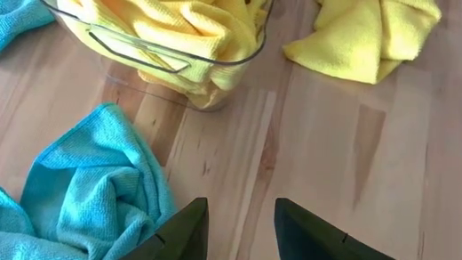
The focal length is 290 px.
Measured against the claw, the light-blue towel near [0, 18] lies left.
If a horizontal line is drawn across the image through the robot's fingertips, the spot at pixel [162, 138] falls above it.
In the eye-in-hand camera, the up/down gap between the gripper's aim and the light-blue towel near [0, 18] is 92 mm up.
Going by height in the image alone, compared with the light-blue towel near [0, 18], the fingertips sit lower.
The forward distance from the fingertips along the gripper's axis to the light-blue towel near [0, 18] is 202 mm.
